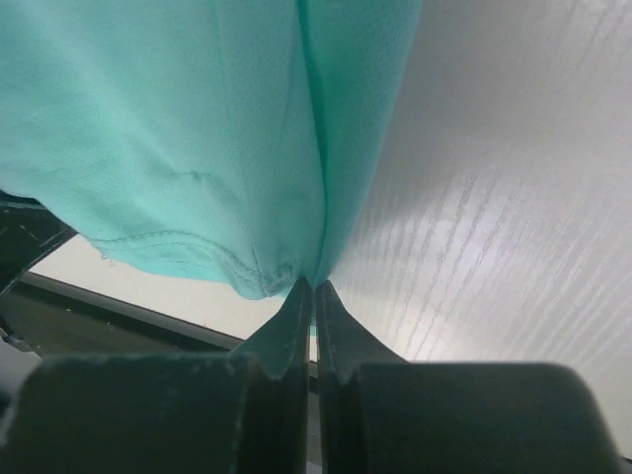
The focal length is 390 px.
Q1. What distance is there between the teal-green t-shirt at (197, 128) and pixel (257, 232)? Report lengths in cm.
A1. 4.0 centimeters.

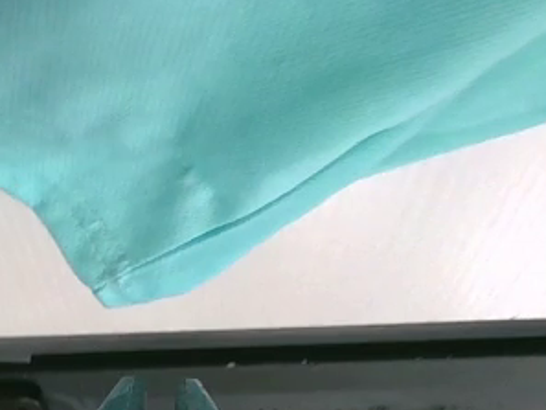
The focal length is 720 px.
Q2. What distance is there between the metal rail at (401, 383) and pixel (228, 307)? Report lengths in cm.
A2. 12.8 centimeters.

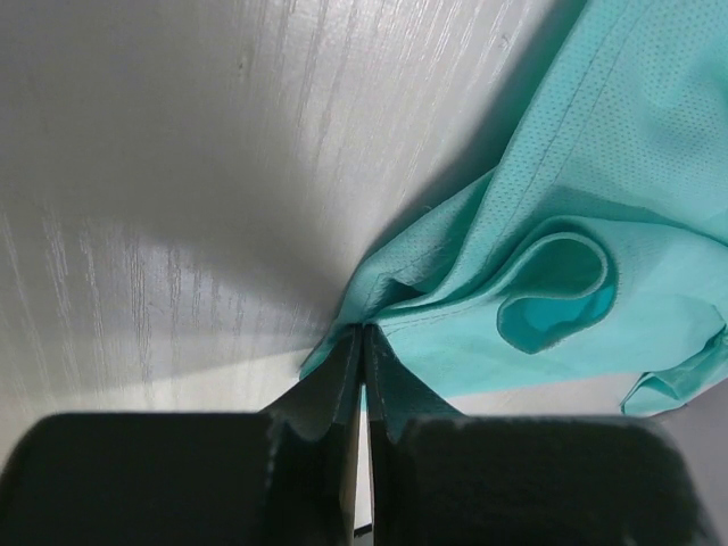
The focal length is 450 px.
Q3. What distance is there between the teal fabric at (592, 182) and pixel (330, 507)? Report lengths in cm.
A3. 11.1 centimeters.

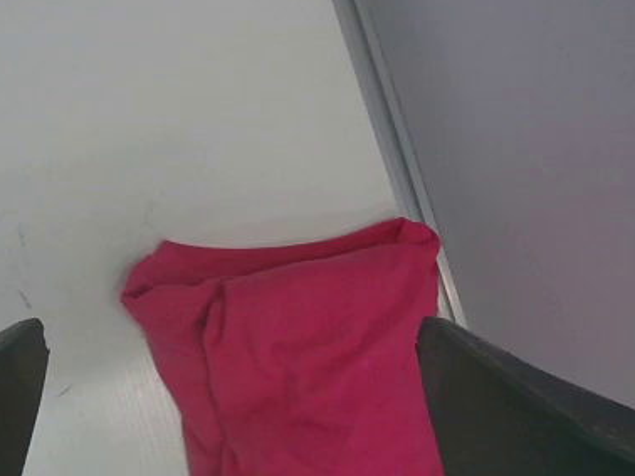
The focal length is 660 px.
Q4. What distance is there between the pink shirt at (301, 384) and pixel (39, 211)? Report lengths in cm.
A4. 21.8 centimeters.

